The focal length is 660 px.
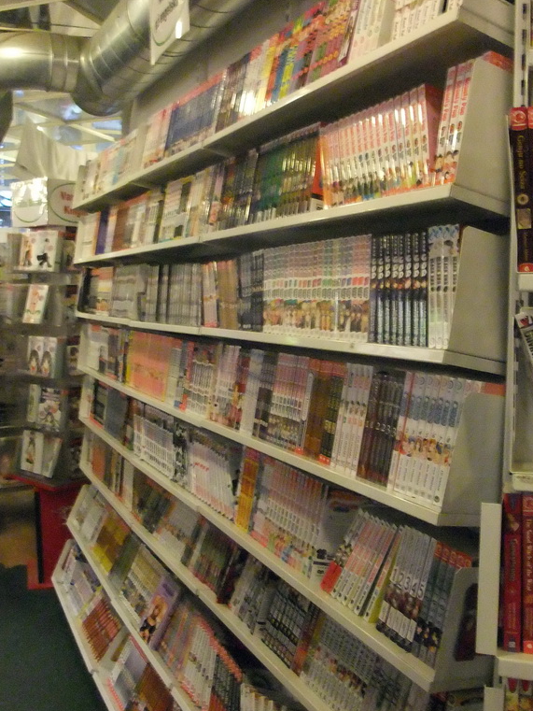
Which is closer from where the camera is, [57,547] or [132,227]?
[132,227]

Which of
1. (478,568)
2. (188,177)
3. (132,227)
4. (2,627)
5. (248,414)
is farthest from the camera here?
(2,627)

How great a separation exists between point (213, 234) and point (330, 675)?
1240mm

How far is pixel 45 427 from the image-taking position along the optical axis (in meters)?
4.16

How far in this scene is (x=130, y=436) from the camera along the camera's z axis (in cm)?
290

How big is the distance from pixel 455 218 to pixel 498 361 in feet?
1.40

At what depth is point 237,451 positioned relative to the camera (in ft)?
6.73

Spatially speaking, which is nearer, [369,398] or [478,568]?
[478,568]

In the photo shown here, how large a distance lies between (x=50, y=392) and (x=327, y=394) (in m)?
3.04

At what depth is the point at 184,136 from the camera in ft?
7.51

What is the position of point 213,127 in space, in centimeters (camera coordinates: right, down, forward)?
(-16, -70, 208)

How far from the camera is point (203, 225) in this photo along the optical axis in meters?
2.13

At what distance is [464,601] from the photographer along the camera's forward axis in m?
1.14

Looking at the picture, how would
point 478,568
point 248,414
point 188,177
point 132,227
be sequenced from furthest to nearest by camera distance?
point 132,227
point 188,177
point 248,414
point 478,568

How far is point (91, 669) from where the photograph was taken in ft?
9.62

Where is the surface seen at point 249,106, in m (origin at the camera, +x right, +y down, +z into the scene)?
(-0.05, -0.70, 1.89)

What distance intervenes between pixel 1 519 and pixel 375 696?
4.70 m

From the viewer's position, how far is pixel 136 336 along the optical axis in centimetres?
284

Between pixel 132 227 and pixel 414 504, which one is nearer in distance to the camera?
pixel 414 504

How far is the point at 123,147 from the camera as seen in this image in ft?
9.88

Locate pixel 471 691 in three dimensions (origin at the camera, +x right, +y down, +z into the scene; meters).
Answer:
(0.39, 0.64, 1.20)

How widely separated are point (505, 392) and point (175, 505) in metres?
1.65

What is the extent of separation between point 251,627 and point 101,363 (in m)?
1.82
